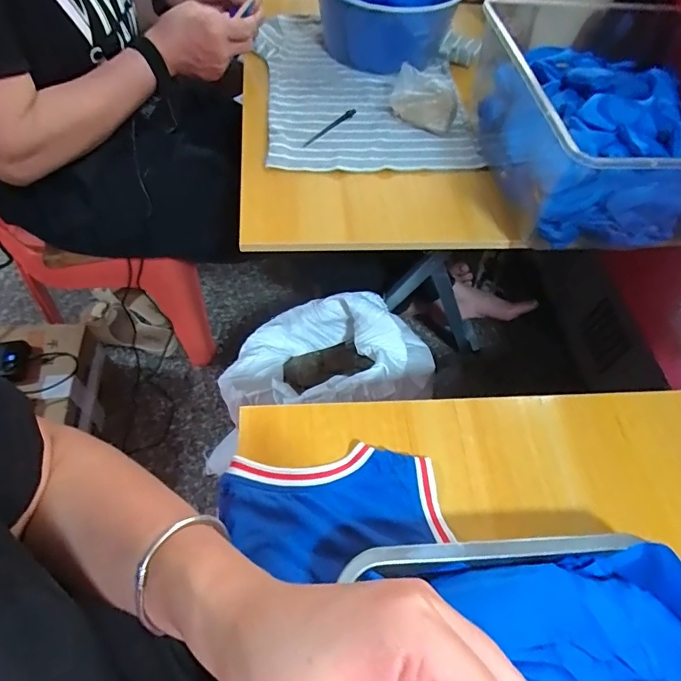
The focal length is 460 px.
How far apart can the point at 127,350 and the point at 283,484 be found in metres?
0.79

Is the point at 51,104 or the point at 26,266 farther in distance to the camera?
the point at 26,266

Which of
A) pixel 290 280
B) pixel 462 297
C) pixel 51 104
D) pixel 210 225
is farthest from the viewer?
pixel 290 280

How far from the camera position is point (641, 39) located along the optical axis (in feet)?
2.43

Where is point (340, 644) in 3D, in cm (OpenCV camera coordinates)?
(0.0, 10.1, 15.4)

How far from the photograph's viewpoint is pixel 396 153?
630 mm

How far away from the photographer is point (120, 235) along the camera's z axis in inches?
27.17

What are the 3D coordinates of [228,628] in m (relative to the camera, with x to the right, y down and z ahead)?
(-0.042, 0.110, 0.176)

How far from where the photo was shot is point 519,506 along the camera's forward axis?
0.41 meters

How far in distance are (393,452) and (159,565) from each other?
246 millimetres

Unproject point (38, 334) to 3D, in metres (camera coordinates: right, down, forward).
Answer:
(-0.588, -0.012, 0.902)

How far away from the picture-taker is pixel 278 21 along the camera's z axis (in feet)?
2.76

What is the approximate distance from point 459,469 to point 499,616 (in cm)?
13.2

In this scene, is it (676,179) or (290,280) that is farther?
(290,280)

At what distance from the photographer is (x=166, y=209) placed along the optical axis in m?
0.69

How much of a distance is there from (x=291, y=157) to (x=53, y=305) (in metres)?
0.87

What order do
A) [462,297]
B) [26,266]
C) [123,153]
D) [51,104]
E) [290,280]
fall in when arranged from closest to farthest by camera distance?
[51,104]
[123,153]
[26,266]
[462,297]
[290,280]

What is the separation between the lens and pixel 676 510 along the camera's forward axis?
0.43 meters

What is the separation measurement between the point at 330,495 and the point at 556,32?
0.94 m

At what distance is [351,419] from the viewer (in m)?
0.44

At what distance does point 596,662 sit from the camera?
0.951ft

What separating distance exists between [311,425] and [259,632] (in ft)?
0.89

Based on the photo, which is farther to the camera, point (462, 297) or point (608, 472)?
point (462, 297)
